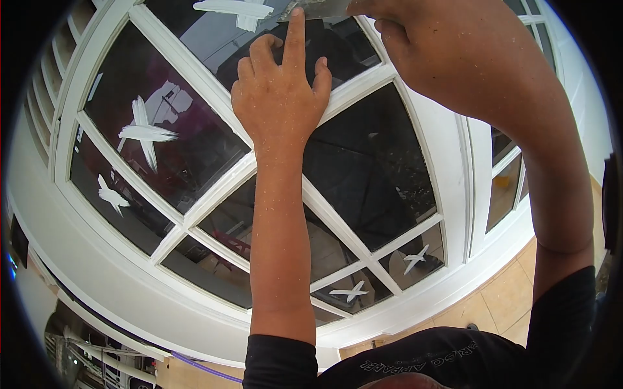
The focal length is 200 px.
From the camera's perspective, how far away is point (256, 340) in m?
0.218

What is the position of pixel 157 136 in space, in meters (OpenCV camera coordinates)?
(-0.225, -0.096, 0.215)

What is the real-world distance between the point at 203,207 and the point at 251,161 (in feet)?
0.384

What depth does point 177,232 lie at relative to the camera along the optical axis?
30.8 centimetres

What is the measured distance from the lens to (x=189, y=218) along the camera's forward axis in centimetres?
30.0

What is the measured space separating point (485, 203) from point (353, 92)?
19.01 inches

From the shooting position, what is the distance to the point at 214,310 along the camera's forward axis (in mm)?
508

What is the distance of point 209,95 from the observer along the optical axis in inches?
7.54

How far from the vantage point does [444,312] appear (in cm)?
97.6

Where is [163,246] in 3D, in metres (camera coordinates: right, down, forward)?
(-0.312, 0.092, 0.326)

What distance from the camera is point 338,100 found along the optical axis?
224 mm

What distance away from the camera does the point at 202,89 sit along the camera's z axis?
0.608 ft

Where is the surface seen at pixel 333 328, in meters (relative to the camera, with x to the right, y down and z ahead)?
(0.088, 0.531, 0.723)

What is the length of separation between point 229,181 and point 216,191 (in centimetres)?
2.9

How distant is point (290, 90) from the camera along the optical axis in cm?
17.5
